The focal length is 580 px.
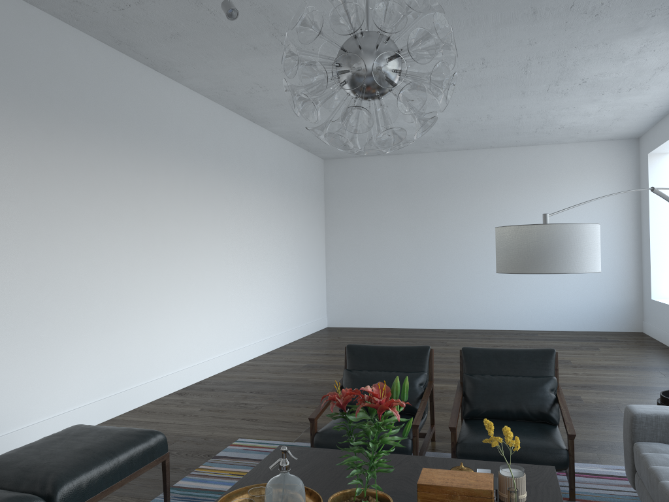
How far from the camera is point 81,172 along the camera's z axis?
4.69m

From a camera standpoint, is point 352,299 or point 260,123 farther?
point 352,299

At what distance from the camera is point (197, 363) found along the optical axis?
6.41 meters

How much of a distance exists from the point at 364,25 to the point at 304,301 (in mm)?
8305

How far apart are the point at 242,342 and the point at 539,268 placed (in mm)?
5673

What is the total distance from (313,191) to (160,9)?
20.6 feet

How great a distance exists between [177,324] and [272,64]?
2801mm

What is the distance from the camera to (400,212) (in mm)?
10758

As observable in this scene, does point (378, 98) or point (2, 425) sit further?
point (2, 425)

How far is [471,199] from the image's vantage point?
10.4 m

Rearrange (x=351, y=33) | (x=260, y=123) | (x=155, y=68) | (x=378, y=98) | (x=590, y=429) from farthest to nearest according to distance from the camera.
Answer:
1. (x=260, y=123)
2. (x=155, y=68)
3. (x=590, y=429)
4. (x=378, y=98)
5. (x=351, y=33)

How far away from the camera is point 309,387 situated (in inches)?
237

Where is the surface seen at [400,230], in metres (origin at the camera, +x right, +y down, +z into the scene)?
(1.23, -0.38, 10.76)

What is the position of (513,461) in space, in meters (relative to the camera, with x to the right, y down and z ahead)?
(0.97, 1.14, 3.14)

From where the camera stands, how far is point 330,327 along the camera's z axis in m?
11.1

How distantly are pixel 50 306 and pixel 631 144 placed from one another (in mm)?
9150

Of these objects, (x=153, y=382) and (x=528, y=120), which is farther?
(x=528, y=120)

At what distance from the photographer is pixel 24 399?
4.08 m

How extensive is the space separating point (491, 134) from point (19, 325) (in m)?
7.27

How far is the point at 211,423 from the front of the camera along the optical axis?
4.77 m

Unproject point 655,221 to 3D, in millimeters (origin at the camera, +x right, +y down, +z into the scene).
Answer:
(5024, -465, 9065)

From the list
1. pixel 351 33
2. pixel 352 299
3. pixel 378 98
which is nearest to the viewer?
pixel 351 33

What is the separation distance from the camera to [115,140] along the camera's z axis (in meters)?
5.11
